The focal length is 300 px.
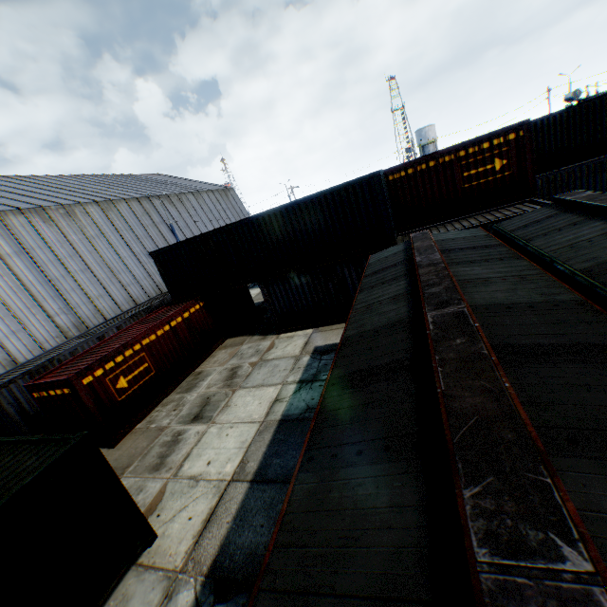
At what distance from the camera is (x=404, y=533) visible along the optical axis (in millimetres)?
1897

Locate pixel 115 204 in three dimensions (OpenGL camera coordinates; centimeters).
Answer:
(-1657, 873, -2672)

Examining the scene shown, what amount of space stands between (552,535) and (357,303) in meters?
4.94

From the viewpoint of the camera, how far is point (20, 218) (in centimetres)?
2011

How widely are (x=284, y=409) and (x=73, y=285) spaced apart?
19.8 metres

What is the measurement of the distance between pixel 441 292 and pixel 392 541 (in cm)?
350

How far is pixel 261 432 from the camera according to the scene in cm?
905

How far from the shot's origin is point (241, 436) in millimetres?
9148

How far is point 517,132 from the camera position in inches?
472

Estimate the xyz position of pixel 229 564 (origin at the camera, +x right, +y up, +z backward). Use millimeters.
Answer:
(-1394, -4954, -5754)

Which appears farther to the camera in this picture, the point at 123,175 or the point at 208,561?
the point at 123,175

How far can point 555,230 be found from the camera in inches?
247

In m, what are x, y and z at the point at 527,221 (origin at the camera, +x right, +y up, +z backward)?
(5.58, 2.04, -7.55)

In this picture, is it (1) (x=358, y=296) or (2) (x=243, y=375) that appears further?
(2) (x=243, y=375)

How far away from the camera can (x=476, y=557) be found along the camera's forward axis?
150 cm

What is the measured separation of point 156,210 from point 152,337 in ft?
73.0

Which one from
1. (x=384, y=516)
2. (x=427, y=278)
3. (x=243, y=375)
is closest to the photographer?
(x=384, y=516)

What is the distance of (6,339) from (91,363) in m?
11.2

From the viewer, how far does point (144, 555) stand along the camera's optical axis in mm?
6516

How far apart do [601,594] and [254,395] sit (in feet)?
34.3

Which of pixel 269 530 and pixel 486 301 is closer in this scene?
pixel 486 301

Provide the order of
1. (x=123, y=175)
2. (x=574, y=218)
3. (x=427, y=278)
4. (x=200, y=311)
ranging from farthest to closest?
(x=123, y=175) > (x=200, y=311) > (x=574, y=218) > (x=427, y=278)

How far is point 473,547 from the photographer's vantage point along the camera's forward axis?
1544mm
